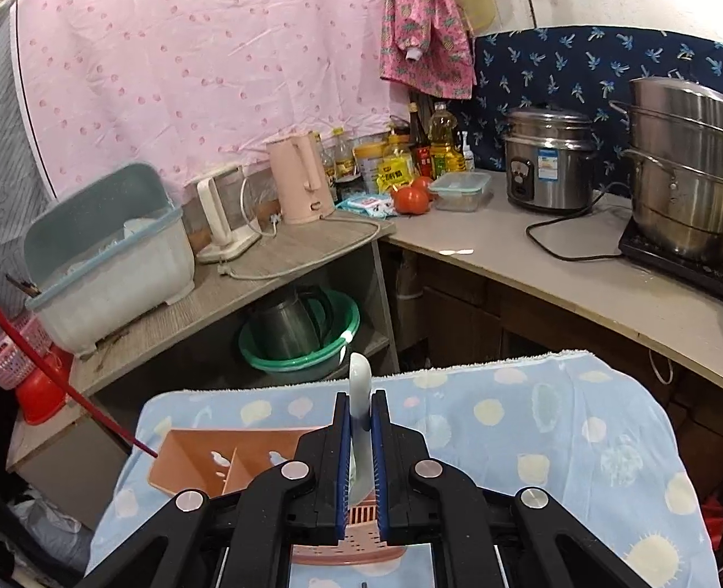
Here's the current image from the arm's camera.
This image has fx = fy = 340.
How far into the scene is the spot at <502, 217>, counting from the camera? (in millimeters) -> approx. 781 mm
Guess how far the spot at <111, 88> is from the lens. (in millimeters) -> approx. 564 mm
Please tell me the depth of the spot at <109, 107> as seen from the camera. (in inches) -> approx. 23 in
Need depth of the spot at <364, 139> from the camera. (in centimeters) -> approx. 110 cm
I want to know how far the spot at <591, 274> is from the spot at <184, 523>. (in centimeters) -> approx. 65 cm
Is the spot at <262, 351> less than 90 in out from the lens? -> yes
